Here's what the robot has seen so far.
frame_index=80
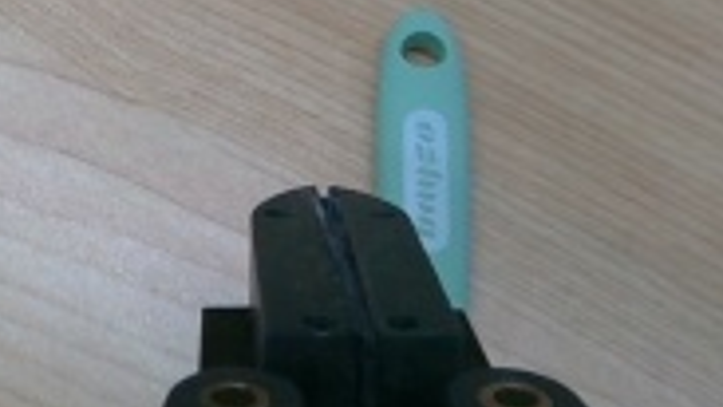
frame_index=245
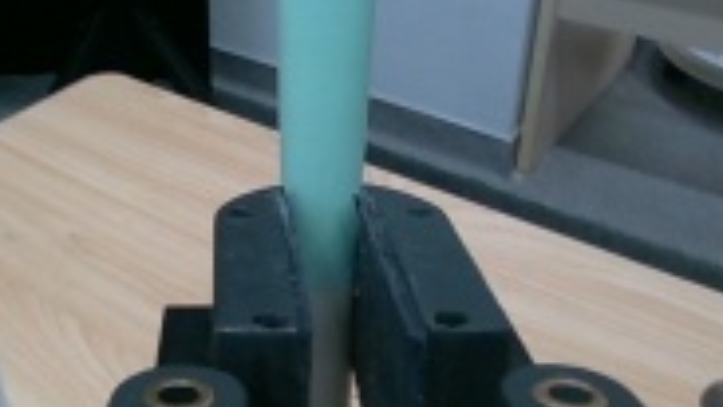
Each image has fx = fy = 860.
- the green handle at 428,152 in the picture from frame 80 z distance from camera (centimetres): 14
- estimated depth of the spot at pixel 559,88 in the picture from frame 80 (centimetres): 16
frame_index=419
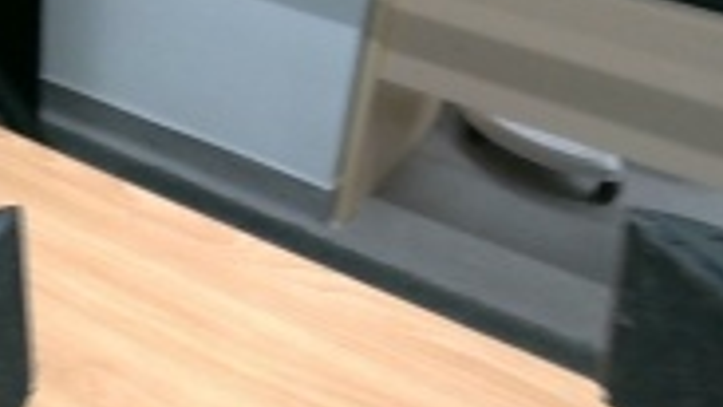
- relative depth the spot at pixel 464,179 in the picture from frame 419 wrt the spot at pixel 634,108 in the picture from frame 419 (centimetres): 61
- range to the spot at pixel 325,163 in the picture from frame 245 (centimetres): 9
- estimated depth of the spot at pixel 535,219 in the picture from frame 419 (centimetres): 197
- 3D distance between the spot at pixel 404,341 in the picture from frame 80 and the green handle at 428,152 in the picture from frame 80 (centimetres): 7
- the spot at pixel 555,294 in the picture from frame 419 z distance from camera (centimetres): 173
